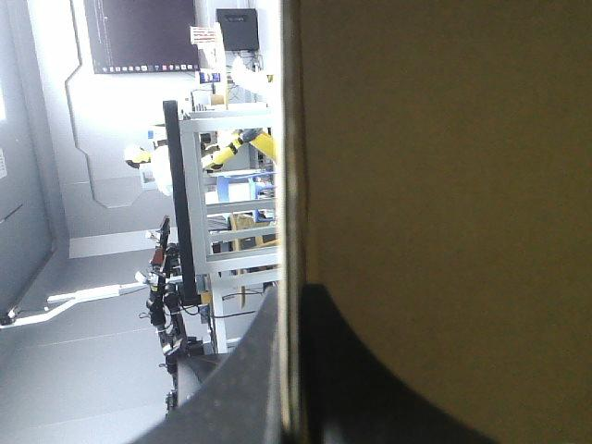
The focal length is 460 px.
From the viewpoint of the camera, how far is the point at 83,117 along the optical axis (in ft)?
16.764

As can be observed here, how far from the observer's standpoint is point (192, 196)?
1559 mm

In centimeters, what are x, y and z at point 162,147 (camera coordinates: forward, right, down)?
(245.4, -69.6, -27.7)

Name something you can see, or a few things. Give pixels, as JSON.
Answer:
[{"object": "board", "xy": [435, 185]}]

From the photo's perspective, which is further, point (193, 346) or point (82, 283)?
point (82, 283)

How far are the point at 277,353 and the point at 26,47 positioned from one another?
18.532 ft

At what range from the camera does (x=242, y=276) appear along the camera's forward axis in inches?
66.56

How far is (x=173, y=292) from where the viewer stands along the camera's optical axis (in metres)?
1.898

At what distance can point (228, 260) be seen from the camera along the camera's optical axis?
5.400ft

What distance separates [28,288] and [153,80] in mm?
2589

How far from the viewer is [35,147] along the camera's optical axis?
16.503ft

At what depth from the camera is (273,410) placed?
0.067 m

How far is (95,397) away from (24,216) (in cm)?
233.2

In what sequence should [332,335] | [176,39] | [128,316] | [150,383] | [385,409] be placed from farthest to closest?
[176,39] → [128,316] → [150,383] → [332,335] → [385,409]

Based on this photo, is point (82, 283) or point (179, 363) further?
point (82, 283)

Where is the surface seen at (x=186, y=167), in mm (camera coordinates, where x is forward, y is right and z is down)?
(1524, -353, -105)

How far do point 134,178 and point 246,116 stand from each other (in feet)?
13.315

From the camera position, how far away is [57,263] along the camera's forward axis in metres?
5.243
